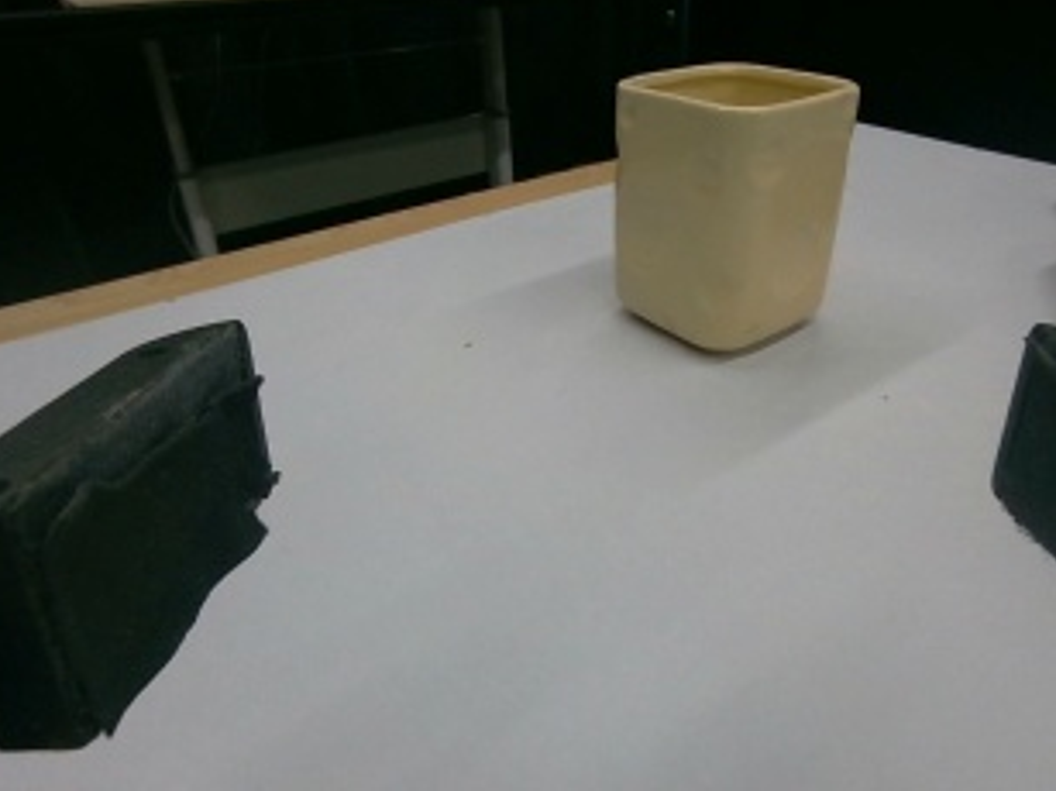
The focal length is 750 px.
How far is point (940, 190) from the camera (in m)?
0.53
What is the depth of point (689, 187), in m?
0.30
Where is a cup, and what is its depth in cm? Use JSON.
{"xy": [734, 128], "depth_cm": 28.1}
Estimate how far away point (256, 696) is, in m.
0.19
